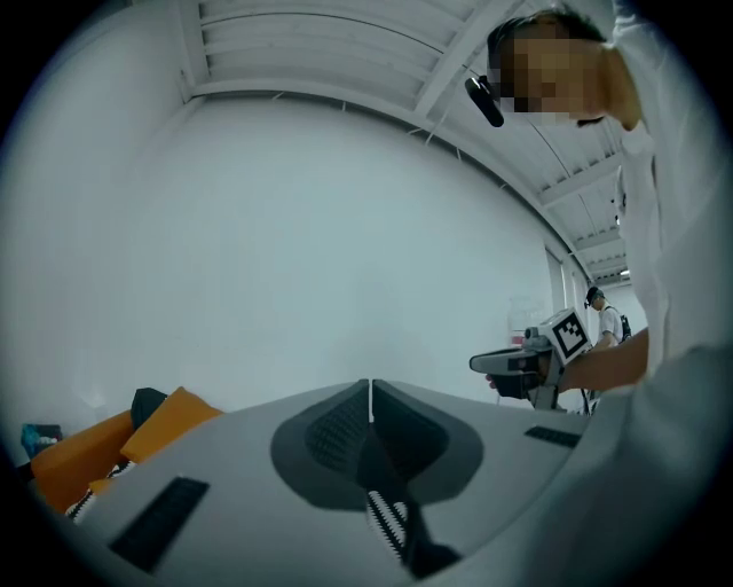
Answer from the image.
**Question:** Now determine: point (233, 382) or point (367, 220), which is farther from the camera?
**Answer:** point (367, 220)

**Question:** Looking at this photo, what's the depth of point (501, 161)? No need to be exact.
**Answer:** ~1154 mm

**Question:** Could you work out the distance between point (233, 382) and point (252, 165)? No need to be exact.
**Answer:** ~1080 mm

